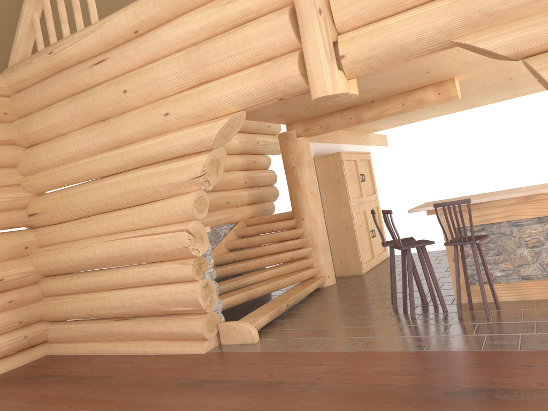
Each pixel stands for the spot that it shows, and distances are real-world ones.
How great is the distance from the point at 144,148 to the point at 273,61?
2.06m

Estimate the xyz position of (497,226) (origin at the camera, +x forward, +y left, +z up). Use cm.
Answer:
(569, -268, -25)

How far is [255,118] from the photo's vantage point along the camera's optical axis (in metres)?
7.57

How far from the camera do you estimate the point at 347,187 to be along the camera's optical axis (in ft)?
30.0

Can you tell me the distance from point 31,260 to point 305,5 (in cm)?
555

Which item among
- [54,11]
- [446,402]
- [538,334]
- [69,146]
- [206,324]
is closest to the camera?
[446,402]

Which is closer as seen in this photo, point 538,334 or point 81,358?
point 538,334

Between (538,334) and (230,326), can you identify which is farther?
(230,326)

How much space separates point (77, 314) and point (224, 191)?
3.27 meters

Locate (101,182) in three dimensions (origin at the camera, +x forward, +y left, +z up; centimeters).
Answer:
(657, 238, 32)

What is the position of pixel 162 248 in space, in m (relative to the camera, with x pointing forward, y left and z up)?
(5.94, 1.40, -0.53)

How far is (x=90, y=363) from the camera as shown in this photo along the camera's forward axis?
20.7 ft

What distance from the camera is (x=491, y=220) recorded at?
5647 millimetres

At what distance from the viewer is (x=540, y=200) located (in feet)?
17.7

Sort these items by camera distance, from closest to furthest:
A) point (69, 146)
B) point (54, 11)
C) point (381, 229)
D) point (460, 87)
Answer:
1. point (69, 146)
2. point (54, 11)
3. point (460, 87)
4. point (381, 229)

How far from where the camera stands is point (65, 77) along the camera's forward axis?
666cm

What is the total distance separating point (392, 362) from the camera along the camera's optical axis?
4389 mm

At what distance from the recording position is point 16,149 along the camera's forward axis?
7.26 m

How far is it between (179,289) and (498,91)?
7.46 m

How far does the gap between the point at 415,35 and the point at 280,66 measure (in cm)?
140

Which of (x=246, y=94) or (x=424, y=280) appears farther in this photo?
(x=424, y=280)

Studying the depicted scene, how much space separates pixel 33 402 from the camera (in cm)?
516

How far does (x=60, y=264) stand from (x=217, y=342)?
2677 millimetres
